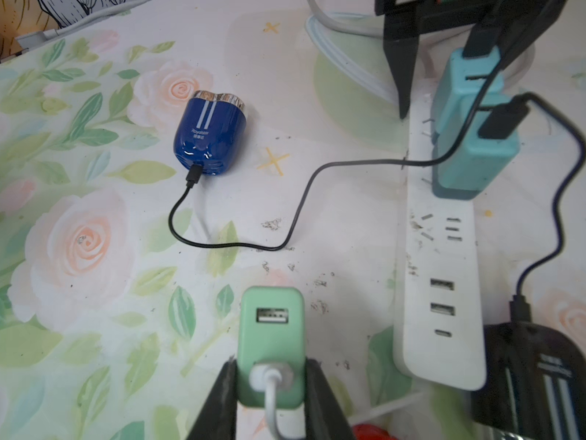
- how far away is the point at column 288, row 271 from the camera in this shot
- 19 cm
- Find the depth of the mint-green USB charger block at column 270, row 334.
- 8 cm
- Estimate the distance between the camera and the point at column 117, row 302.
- 17 cm
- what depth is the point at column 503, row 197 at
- 21 cm
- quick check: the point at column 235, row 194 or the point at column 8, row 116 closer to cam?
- the point at column 235, row 194
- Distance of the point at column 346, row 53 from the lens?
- 28 cm
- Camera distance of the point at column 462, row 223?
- 18 cm
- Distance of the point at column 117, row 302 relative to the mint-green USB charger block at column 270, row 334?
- 16 cm
